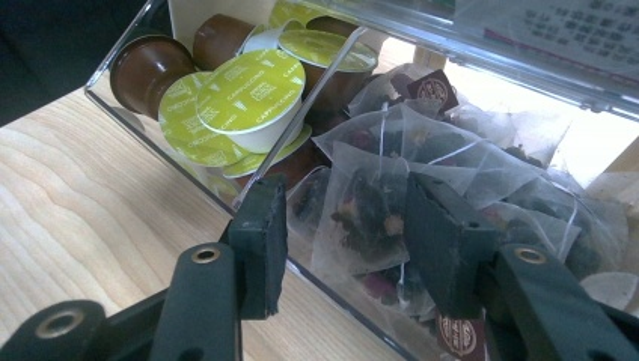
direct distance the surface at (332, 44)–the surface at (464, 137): 3 inches
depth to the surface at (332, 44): 6 inches
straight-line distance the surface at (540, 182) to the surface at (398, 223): 2 inches
